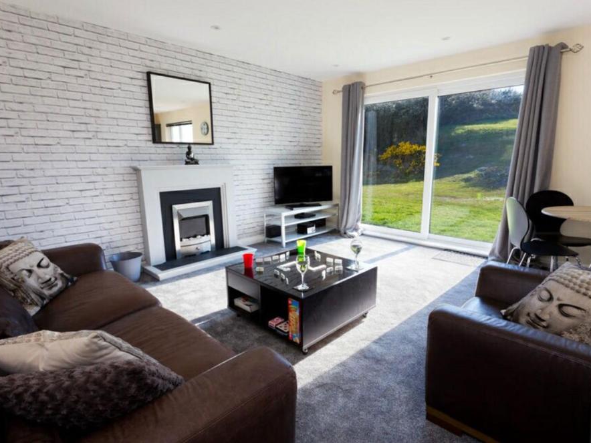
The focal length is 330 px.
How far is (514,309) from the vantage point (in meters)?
1.44

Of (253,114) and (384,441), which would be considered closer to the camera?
(384,441)

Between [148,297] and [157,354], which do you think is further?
[148,297]

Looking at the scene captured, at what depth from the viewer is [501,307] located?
1724 mm

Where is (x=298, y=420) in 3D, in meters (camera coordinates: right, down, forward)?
(0.02, 0.94, 1.55)

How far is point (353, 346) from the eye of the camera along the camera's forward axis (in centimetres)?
214

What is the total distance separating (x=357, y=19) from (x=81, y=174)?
298 centimetres

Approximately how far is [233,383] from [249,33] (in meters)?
3.36

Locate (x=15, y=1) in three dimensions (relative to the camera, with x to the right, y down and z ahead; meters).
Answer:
(-2.21, -1.74, 2.66)

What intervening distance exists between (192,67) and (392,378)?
378 centimetres

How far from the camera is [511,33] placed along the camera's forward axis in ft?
10.8

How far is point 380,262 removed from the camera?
3.84m

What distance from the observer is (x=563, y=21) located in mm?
2975

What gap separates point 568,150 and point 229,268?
3.59 m

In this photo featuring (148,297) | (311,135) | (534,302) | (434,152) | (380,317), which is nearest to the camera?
(534,302)

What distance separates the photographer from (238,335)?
90.5 inches

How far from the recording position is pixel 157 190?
11.6ft

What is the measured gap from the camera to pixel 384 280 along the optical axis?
3270 millimetres

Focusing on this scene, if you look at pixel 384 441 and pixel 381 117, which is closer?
pixel 384 441

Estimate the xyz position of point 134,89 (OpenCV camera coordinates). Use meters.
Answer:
(-1.65, -1.37, 3.43)

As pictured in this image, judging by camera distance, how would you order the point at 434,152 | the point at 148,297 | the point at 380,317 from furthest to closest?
1. the point at 434,152
2. the point at 380,317
3. the point at 148,297

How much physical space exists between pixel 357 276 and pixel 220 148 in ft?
8.92

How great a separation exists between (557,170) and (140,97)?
14.6 feet
